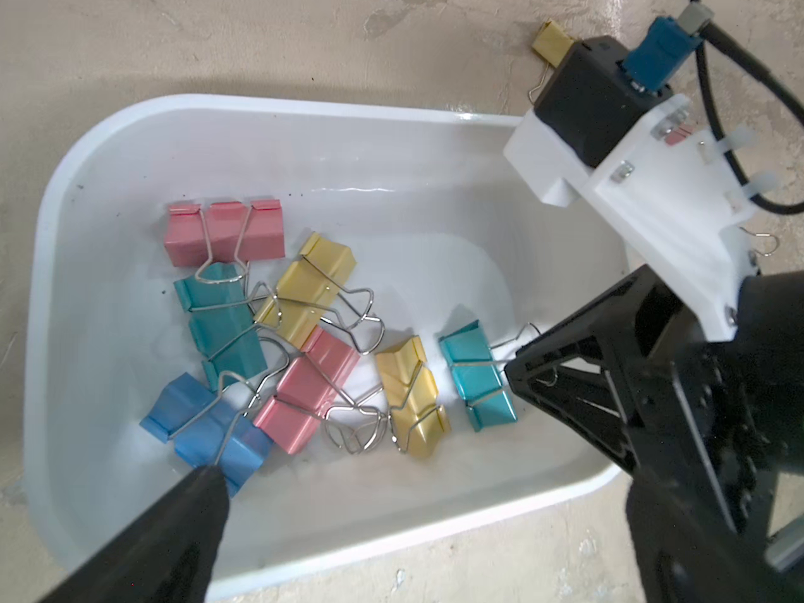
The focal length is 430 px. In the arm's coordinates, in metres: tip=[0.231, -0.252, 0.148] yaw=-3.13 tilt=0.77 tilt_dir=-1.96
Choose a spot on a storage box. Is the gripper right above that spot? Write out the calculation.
Storage box: at (44, 270)
Where the gripper would land: (346, 413)
Gap right in the picture ~ -0.103 m
Gap up in the picture ~ 0.050 m
Picture right, in the arm's axes = (cos(yaw), sin(yaw)) = (cos(-3.13), sin(-3.13)) = (-1.000, -0.012)
Picture up, in the arm's axes = (-sin(yaw), cos(yaw)) = (0.012, -1.000)
Move = gap right * picture right + gap up * picture up = -0.103 * (-1.000, -0.012) + 0.050 * (0.012, -1.000) = (0.104, -0.049) m
Target = tip + move = (0.231, -0.252) + (0.104, -0.049) = (0.335, -0.301) m
Distance to move = sqrt(0.104**2 + (-0.049)**2) = 0.115 m
Lined up (within 0.02 m)? 0.115 >= 0.02, so no
